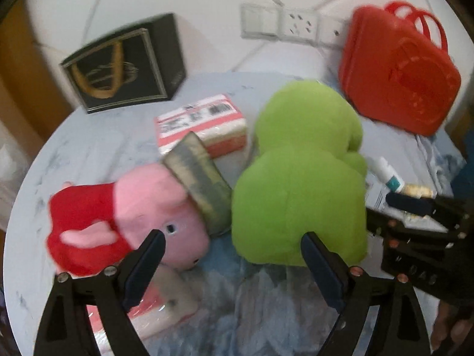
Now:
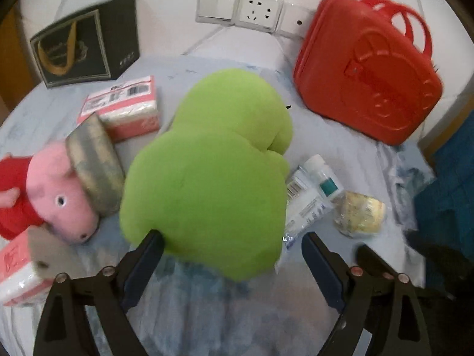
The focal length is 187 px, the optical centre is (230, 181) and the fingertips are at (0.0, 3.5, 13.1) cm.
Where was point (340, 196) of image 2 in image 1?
[403, 189]
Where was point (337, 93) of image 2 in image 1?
[383, 98]
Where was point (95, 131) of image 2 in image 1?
[200, 153]
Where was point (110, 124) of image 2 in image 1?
[204, 144]
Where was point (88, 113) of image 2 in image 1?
[171, 134]
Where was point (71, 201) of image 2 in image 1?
[183, 227]
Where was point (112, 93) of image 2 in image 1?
[189, 113]
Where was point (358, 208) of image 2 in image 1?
[415, 197]
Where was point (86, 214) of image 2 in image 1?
[201, 239]
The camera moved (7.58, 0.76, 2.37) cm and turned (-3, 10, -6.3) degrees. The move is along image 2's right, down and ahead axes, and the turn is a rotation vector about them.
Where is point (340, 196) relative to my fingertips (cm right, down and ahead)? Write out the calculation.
Same point in image 1: (403, 189)
Lens distortion: too large to triangulate
Depth: about 21.5 cm
Right of the camera: about 14.5 cm
Down from the camera: about 2.0 cm
Offset = (right, down, depth) - fingertips = (14.5, 2.0, 21.5) - (0.0, 3.5, 13.1) = (14.5, -1.5, 8.4) cm
If I closed now, would that point be between the fingertips? no
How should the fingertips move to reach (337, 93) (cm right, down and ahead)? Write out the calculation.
Same point in image 1: (383, 98)
Lens distortion: too large to triangulate
Depth: about 23.9 cm
Right of the camera: about 17.1 cm
Down from the camera: about -14.0 cm
Offset = (right, down, depth) - fingertips = (17.1, -14.0, 23.9) - (0.0, 3.5, 13.1) = (17.1, -17.5, 10.8) cm
If I closed now, would that point be between the fingertips? no
